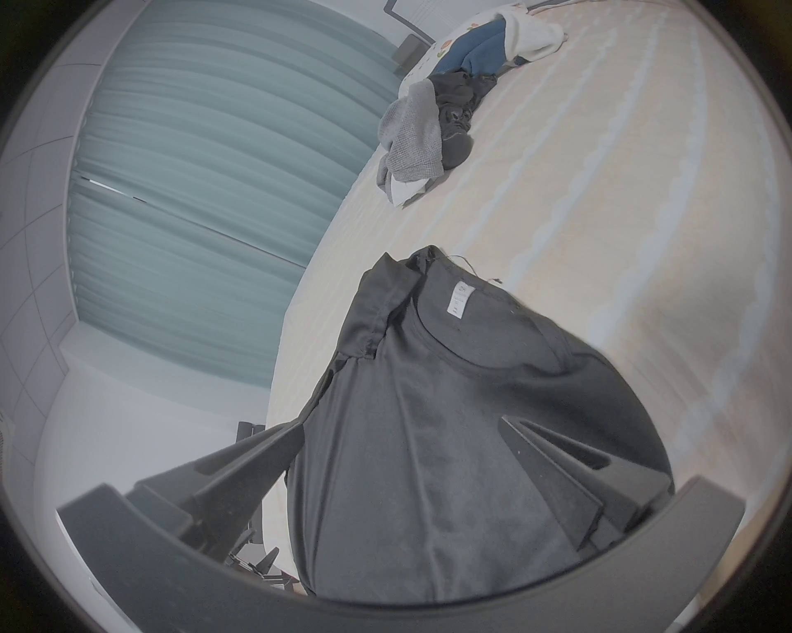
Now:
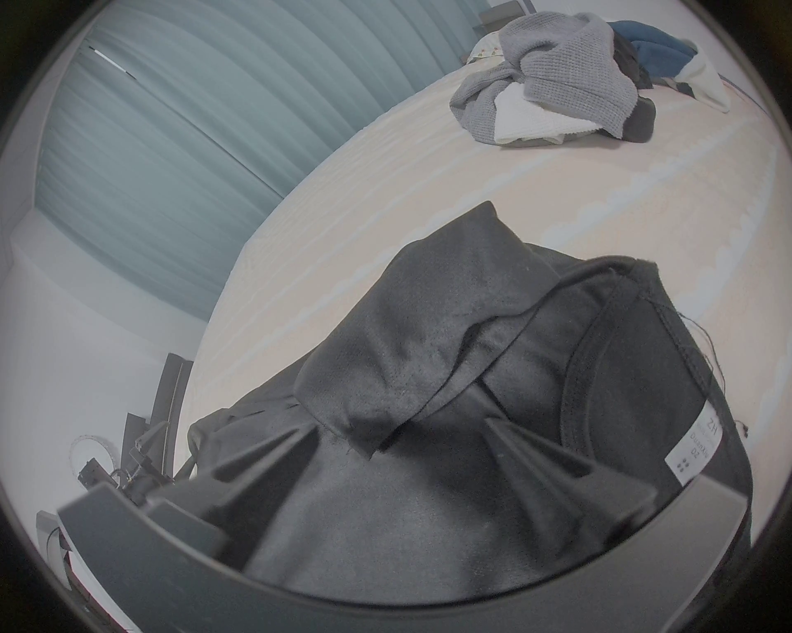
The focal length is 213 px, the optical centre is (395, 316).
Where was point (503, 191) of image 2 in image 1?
[398, 238]
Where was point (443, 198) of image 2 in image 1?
[381, 249]
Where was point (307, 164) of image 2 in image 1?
[315, 237]
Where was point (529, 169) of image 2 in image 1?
[409, 218]
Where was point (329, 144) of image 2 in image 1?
[325, 216]
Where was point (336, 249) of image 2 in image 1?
[345, 292]
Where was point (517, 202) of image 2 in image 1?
[402, 240]
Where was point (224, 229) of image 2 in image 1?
[264, 306]
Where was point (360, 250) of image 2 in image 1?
[354, 288]
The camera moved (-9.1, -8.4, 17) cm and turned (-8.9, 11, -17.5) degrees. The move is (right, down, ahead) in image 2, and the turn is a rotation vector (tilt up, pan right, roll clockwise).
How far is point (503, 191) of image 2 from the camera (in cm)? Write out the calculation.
Match in image 1: (398, 238)
Lens distortion: too large to triangulate
Depth ≈ 13.8 cm
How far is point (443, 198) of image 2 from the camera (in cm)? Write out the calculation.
Match in image 1: (381, 249)
Lens distortion: too large to triangulate
Depth ≈ 17.3 cm
